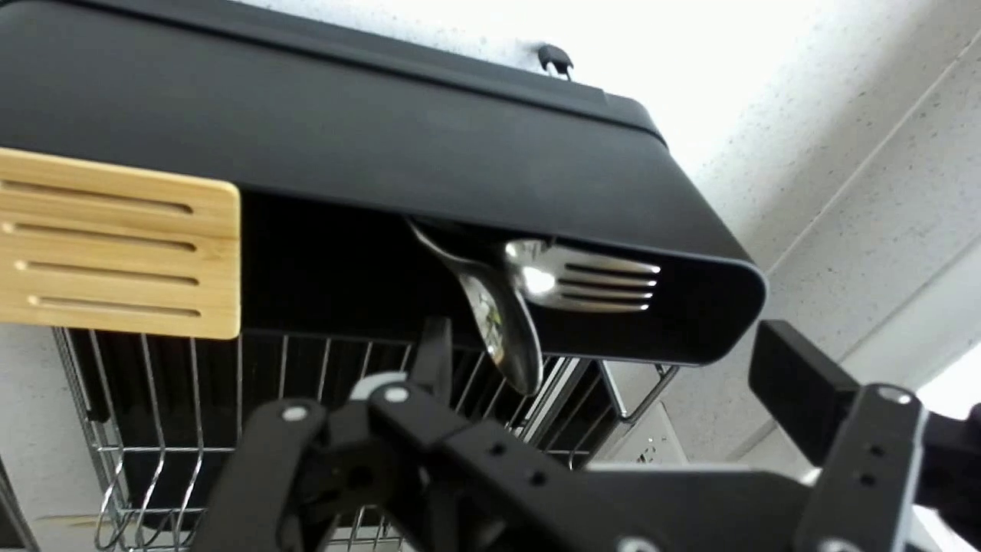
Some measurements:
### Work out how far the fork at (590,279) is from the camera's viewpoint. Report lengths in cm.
19.6 cm.

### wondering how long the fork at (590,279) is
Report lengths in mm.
It comes to about 54 mm.

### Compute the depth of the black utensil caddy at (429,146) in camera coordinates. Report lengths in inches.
8.0 in or so.

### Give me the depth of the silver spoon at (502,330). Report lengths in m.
Depth: 0.207 m.

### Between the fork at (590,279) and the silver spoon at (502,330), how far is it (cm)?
roughly 3.8 cm

